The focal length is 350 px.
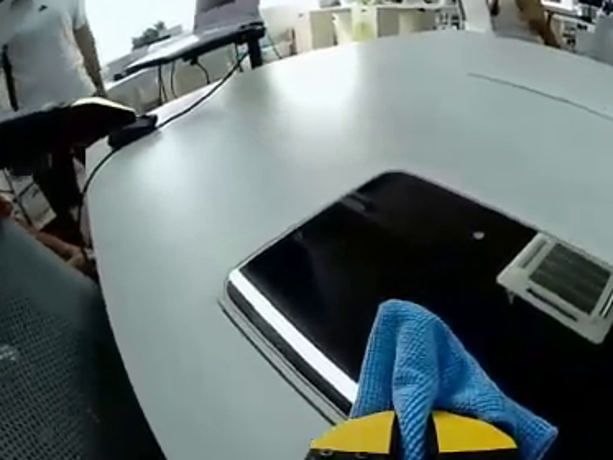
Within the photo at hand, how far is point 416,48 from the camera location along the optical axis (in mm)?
708

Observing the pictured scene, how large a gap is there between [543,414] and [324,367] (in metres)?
0.097

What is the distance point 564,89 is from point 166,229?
58.9cm

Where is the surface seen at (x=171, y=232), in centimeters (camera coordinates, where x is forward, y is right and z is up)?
(26.3, -10.9, 0.0)

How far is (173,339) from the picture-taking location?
179mm

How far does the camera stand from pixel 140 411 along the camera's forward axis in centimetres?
14.8

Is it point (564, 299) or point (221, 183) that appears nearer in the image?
point (564, 299)

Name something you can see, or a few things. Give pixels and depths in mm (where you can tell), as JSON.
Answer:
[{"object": "mirror", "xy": [457, 280]}, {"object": "cloth", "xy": [423, 362], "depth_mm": 106}]

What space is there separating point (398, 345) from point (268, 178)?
206 millimetres

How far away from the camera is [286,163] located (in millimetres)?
309

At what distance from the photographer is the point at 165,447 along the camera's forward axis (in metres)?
0.129

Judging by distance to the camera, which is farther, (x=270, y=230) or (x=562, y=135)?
(x=562, y=135)

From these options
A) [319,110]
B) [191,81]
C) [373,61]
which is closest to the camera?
[319,110]

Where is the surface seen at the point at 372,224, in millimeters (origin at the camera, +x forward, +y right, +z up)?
(213, 41, 4)

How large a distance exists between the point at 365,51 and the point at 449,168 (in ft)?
1.958

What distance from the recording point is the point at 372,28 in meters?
3.533

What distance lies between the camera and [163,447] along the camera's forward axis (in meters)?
0.130

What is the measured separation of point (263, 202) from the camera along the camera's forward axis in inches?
10.38
